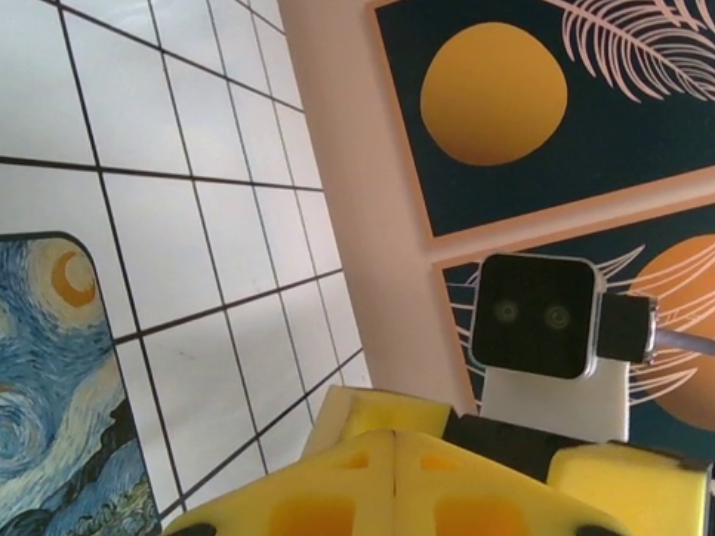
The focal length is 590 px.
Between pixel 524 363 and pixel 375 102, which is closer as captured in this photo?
pixel 524 363

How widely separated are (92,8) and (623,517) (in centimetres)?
40.6

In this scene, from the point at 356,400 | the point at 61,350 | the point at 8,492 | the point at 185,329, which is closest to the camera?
the point at 356,400

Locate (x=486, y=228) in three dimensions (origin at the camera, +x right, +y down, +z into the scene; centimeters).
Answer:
(16.2, -4.9, 72.9)

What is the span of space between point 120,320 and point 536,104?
0.556m

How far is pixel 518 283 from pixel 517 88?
574 mm

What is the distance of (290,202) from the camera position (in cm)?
61.7

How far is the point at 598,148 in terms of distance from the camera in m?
0.684

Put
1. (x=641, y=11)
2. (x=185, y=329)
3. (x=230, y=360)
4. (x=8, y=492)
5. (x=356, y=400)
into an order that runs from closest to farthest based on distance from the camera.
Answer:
(x=356, y=400), (x=8, y=492), (x=185, y=329), (x=230, y=360), (x=641, y=11)

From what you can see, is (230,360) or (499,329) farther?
(230,360)

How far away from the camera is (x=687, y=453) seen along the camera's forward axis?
0.686 metres

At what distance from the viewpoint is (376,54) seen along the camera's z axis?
0.749 metres

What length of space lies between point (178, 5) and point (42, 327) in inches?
14.88

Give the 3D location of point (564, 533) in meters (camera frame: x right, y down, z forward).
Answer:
(0.022, 0.028, 0.062)

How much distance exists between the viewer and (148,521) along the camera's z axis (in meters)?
0.220

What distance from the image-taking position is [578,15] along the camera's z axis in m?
0.678

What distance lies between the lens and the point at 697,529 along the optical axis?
11.2 centimetres

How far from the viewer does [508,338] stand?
0.634 feet

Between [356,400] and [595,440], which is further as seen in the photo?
[595,440]

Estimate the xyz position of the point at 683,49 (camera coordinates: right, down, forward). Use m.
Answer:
(0.378, -0.253, 0.648)

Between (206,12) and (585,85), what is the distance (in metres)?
0.440

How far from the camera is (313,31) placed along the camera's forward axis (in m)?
0.761

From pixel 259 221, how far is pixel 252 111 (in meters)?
0.118
